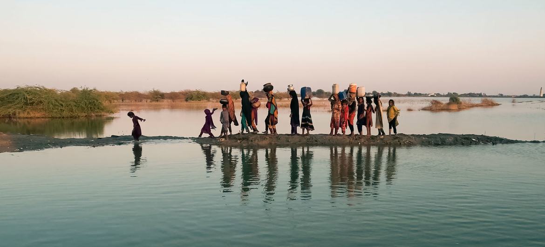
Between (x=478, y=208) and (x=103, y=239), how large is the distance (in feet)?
19.4

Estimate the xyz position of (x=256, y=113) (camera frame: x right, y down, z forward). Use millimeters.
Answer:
(-679, -423, 17609)

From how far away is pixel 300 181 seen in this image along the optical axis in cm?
935

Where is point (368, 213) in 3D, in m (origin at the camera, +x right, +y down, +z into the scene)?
(1.55, 1.45, 6.70)

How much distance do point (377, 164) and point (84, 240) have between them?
26.6ft

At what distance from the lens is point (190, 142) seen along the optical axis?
17188 mm

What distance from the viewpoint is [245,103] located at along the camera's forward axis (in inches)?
653

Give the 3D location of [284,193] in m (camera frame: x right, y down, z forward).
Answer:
(0.24, 1.38, 8.19)

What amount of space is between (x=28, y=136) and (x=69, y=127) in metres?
9.53

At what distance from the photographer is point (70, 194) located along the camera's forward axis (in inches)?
326

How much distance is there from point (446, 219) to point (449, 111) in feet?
135

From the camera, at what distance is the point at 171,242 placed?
219 inches

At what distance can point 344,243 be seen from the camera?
213 inches

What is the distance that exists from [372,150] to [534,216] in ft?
26.4

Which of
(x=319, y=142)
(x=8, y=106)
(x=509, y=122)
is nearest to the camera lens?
(x=319, y=142)

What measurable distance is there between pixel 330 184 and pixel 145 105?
5339 centimetres

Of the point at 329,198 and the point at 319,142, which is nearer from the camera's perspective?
the point at 329,198

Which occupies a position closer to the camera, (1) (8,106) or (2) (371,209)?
(2) (371,209)

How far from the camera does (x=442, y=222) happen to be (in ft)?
20.6

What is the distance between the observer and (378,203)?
7309 mm

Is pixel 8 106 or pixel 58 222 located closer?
pixel 58 222

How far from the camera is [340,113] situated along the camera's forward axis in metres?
16.8

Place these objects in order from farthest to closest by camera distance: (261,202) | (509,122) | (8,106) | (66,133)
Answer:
(8,106)
(509,122)
(66,133)
(261,202)
